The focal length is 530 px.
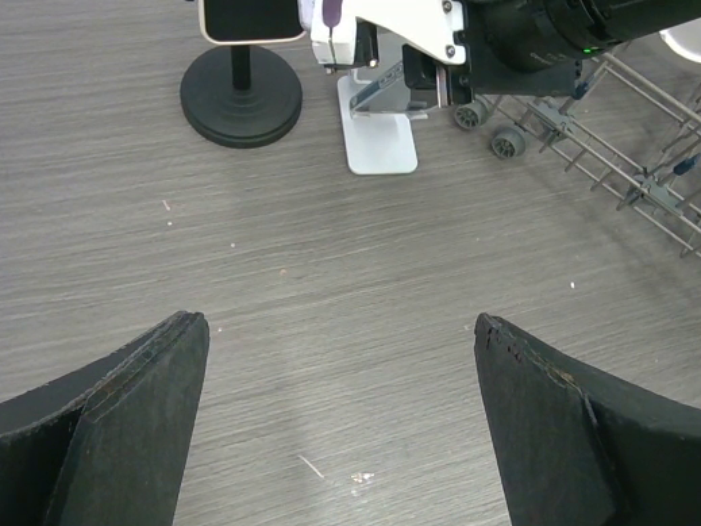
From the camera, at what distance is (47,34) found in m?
0.49

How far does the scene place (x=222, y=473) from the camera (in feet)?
1.25

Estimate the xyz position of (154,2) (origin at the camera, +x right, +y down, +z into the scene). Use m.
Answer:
(-0.197, -0.262, 0.526)

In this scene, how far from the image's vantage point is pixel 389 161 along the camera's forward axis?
0.49 meters

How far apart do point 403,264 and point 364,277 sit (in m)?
0.04

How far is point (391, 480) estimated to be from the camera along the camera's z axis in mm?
398

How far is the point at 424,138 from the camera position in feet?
1.69

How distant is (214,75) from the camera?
47.9cm

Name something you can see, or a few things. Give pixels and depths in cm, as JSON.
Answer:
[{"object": "counter", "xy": [81, 226], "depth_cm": 43.2}, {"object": "black round stand", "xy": [242, 93], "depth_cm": 47.9}]

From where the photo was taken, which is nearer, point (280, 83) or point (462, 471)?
point (462, 471)

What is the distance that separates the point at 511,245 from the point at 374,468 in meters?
0.23

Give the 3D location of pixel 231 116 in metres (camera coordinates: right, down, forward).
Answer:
(-0.106, -0.130, 0.472)

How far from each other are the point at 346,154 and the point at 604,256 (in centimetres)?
26.1

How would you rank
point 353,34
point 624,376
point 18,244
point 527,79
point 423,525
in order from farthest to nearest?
point 624,376
point 18,244
point 423,525
point 527,79
point 353,34

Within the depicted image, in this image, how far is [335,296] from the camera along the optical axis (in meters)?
0.44

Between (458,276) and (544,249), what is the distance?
0.09 metres

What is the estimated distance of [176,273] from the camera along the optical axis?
430 millimetres

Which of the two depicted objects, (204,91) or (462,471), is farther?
(204,91)
